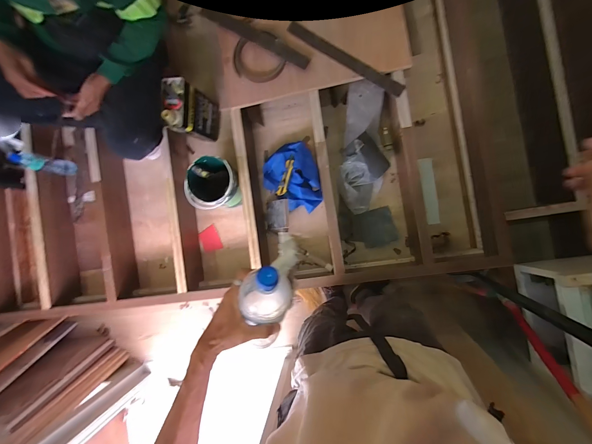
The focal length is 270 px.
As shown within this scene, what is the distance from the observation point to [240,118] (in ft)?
3.266

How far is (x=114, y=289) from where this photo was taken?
41.74 inches

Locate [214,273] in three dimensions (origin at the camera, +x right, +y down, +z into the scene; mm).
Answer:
(-349, 223, 1155)

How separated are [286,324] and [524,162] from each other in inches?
50.47

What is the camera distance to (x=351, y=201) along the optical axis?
102.1 cm

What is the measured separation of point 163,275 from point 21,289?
27.41 inches

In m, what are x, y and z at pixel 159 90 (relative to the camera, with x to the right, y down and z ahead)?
(-0.457, -0.438, 0.897)

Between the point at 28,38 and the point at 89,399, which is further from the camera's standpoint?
the point at 89,399

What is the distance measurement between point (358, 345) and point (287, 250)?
0.715 feet

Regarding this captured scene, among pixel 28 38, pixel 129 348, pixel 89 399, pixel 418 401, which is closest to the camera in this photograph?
pixel 418 401

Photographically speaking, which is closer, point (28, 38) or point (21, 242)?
point (28, 38)

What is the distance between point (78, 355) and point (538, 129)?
2311 millimetres

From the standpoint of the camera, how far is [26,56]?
0.752m

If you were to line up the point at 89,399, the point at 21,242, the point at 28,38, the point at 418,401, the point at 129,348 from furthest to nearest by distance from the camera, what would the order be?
the point at 129,348, the point at 21,242, the point at 89,399, the point at 28,38, the point at 418,401

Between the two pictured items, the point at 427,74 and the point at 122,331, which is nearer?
the point at 427,74

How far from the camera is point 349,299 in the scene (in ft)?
4.270

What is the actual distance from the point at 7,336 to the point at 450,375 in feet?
5.774

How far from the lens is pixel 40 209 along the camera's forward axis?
3.669 feet

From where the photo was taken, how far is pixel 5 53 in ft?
2.403

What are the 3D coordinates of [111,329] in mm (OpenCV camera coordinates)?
(-990, 580, 1445)

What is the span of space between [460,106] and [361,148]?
0.395 m

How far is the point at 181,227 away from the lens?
1.041 m

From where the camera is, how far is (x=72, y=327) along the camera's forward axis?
141.3cm
